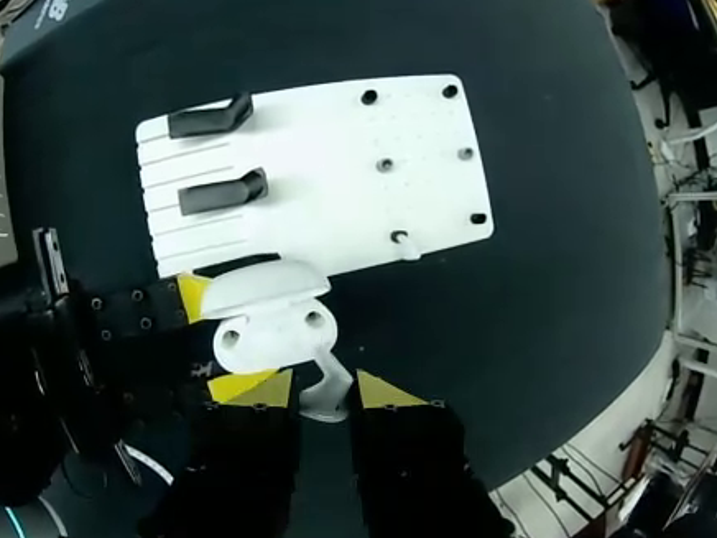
[request] Determine whether the white perforated board is wider than 30cm.
1: Yes 2: No
[reply] 2
[request] From where this photo was taken, how far away is the white perforated board?
1: 57.8cm 2: 28.0cm
[reply] 2
